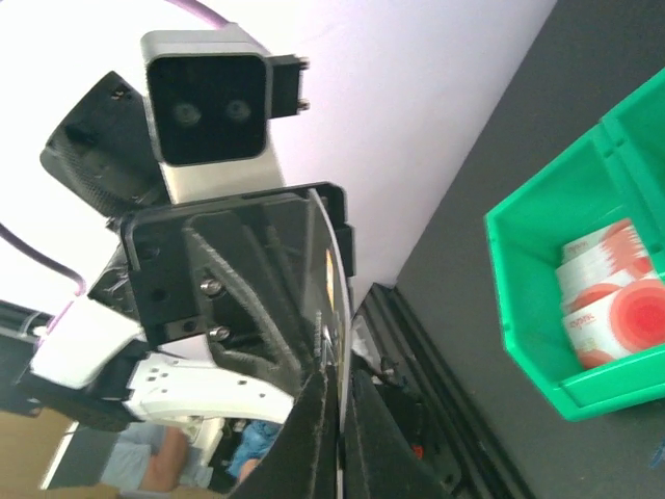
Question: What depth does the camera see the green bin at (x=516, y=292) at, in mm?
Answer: 325 mm

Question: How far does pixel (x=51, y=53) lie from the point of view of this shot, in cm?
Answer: 53.2 cm

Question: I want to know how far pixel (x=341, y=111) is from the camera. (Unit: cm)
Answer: 64.6 cm

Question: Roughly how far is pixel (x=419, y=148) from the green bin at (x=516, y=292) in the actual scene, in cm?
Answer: 41.2 cm

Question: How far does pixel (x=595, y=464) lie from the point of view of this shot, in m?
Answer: 0.287 m

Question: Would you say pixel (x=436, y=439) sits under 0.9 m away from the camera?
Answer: yes

